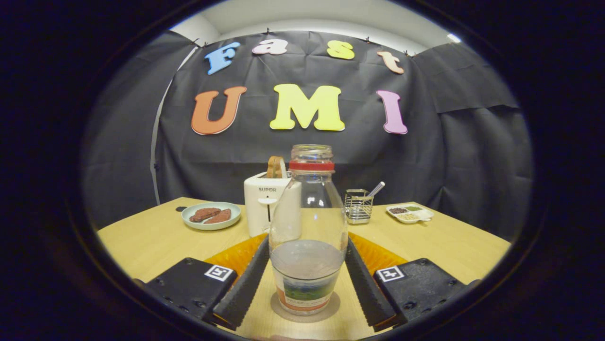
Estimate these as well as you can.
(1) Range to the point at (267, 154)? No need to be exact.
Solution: ~649 mm
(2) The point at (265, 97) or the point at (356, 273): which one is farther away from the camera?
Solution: the point at (265, 97)
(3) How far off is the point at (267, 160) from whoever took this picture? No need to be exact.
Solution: ~650 mm
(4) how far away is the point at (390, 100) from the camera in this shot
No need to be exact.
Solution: ~676 mm
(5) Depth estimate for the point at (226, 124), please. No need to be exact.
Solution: ~637 mm
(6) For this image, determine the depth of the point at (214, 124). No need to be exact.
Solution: ~633 mm
